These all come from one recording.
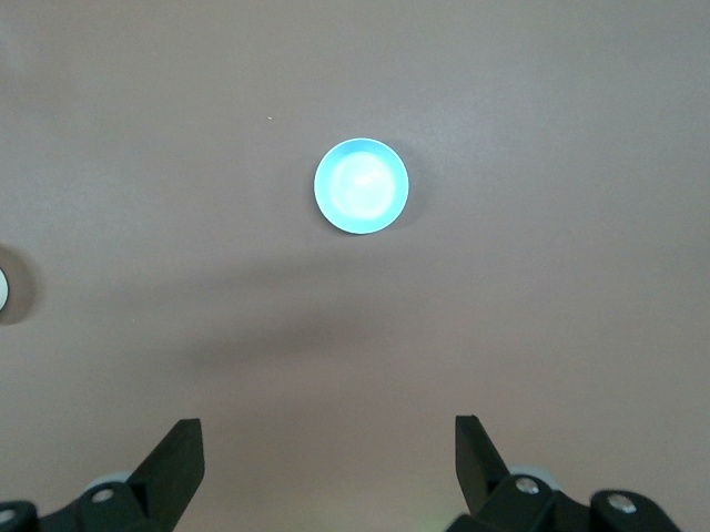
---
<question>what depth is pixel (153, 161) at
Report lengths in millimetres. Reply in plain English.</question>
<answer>The depth is 593mm.</answer>
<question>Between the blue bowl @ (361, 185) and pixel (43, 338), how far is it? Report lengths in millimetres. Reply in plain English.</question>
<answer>529mm or so.</answer>
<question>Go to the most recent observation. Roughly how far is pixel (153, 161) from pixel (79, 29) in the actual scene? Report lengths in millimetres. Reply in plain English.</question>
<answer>Roughly 192mm.</answer>
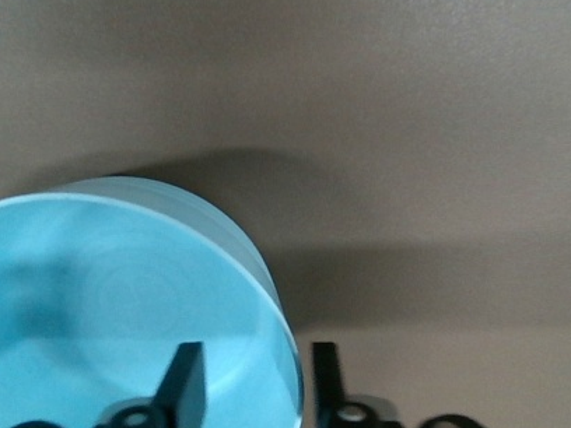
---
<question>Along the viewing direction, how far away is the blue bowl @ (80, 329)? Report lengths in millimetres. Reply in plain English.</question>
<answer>203mm, roughly.</answer>
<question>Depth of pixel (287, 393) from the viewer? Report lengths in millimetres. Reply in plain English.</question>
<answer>About 168mm from the camera.</answer>
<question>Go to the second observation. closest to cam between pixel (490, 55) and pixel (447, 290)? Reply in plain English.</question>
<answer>The closer one is pixel (490, 55).</answer>
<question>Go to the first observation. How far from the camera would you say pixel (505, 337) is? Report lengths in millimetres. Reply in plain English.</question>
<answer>The depth is 622mm.</answer>
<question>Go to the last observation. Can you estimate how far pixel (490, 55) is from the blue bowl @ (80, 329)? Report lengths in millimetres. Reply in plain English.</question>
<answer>approx 170mm</answer>
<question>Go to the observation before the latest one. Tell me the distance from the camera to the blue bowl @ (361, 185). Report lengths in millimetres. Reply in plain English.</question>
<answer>580mm or so.</answer>
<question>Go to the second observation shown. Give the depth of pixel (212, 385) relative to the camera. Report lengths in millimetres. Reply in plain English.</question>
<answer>Depth: 202mm.</answer>
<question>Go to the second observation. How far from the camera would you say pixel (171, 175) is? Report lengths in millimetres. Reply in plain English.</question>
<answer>That's 184mm.</answer>
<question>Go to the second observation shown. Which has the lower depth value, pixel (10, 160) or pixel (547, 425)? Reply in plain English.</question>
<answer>Pixel (10, 160) is nearer the lens.</answer>
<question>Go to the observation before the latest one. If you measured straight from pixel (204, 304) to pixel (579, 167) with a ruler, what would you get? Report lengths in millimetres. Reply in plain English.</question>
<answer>About 559mm apart.</answer>
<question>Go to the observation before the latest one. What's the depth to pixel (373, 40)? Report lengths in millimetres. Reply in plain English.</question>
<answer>Roughly 559mm from the viewpoint.</answer>
